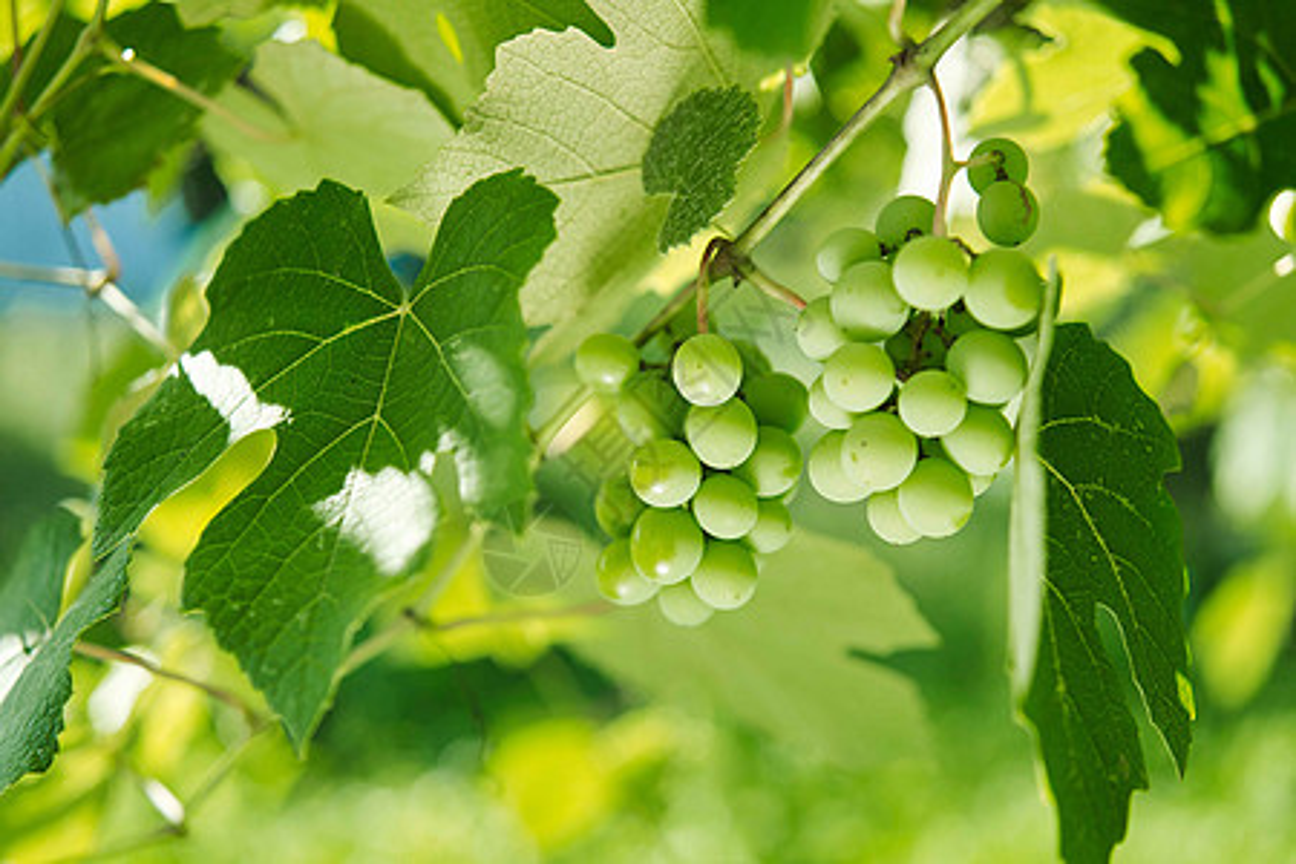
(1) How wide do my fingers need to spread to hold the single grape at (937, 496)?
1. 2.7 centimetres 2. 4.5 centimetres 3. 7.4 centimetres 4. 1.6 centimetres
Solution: 4.
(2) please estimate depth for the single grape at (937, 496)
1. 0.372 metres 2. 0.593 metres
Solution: 1.
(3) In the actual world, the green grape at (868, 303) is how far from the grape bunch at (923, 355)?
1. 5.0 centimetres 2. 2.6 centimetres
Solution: 2.
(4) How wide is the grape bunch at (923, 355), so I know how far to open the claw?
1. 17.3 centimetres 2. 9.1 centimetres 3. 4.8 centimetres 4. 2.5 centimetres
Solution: 3.
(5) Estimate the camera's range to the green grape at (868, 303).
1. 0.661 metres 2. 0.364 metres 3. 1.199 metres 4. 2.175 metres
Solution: 2.
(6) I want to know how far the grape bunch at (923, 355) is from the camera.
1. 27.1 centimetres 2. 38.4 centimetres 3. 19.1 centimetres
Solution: 2.
